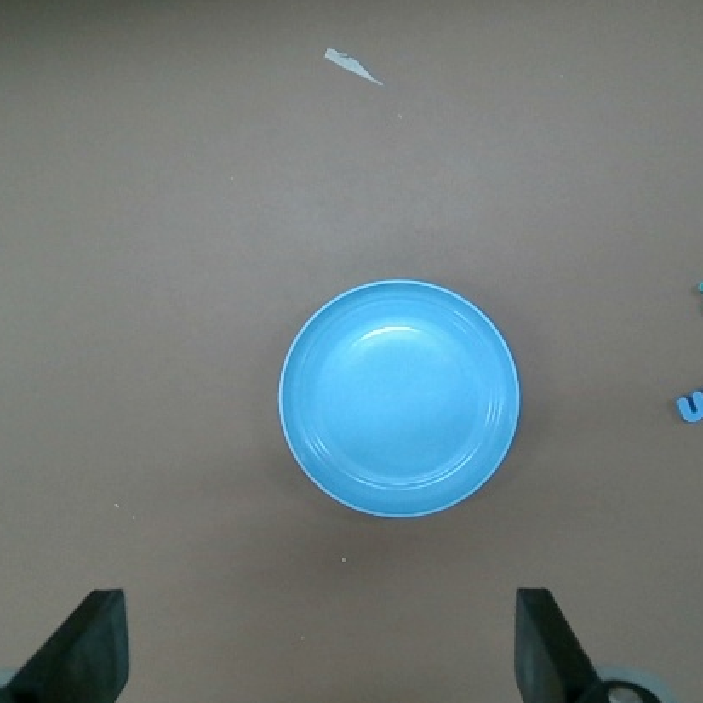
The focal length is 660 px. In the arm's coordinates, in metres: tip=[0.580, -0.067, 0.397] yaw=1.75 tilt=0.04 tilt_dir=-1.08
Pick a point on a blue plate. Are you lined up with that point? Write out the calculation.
Blue plate: pixel (399, 400)
Where the gripper would land: (371, 380)
Gap right in the picture ~ 0.023 m
Gap up in the picture ~ -0.017 m
Picture right, in the arm's axes = (cos(yaw), sin(yaw)) = (cos(1.75), sin(1.75)) = (-0.178, 0.984)
Picture up, in the arm's axes = (-sin(yaw), cos(yaw)) = (-0.984, -0.178)
Move = gap right * picture right + gap up * picture up = 0.023 * (-0.178, 0.984) + (-0.017) * (-0.984, -0.178) = (0.013, 0.026) m
New position = tip + move = (0.580, -0.067) + (0.013, 0.026) = (0.593, -0.041) m
Length of the move = sqrt(0.013**2 + 0.026**2) = 0.029 m
Lined up (within 0.02 m)? 0.029 >= 0.02, so no
